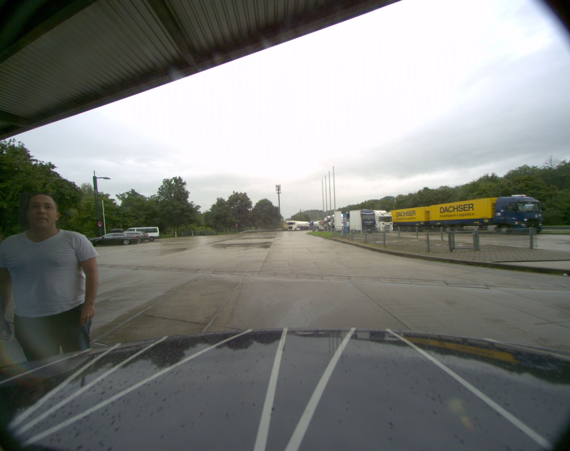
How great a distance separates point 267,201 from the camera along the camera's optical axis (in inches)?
2580

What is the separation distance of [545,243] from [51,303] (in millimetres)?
21912

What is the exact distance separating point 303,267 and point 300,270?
0.46 metres

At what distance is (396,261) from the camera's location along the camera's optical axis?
8620 mm

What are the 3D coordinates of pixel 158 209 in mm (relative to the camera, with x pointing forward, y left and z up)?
(40157, 25533, 3602)

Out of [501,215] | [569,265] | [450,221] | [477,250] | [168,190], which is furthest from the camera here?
[168,190]

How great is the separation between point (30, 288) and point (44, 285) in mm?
67

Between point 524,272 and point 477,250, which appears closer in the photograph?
point 524,272

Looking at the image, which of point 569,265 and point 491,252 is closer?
point 569,265

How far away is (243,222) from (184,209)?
2119 centimetres

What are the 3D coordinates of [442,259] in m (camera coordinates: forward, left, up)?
(7.94, -6.21, -1.26)

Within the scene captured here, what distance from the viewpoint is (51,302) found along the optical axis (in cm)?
152

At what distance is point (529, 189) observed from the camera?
33925mm

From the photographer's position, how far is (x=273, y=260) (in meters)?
9.84

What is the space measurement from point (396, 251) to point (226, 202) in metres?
55.3

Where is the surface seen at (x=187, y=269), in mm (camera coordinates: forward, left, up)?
(8250, 4059, -1700)

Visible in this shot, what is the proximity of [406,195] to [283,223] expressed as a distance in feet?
131

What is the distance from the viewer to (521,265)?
6310 mm

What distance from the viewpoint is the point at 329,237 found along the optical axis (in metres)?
22.0

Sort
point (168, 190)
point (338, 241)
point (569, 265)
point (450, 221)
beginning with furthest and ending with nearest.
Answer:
point (168, 190), point (450, 221), point (338, 241), point (569, 265)

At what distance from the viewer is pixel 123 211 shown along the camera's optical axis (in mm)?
37158

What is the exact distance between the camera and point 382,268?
287 inches

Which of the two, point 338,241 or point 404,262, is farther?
point 338,241
